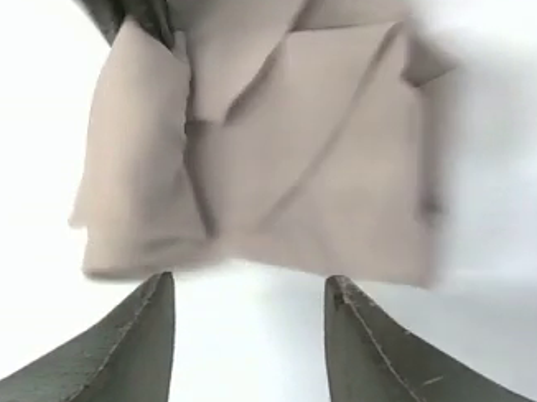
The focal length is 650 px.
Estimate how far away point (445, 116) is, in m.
0.196
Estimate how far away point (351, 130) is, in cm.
20.4
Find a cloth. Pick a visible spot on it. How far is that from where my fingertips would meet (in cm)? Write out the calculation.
Where the fingertips would meet: at (247, 290), depth ≈ 14.9 cm
Cloth: at (266, 139), depth ≈ 21.2 cm
Forward = object depth − fingertip depth = 21.2 − 14.9 = 6.3 cm
Right of the fingertips ≈ 0.5 cm
Down from the fingertips ≈ -4.2 cm
Straight-line distance = √(forward² + right² + down²) = √(6.3² + 0.5² + (-4.2)²) = 7.6 cm
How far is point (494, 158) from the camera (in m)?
0.193
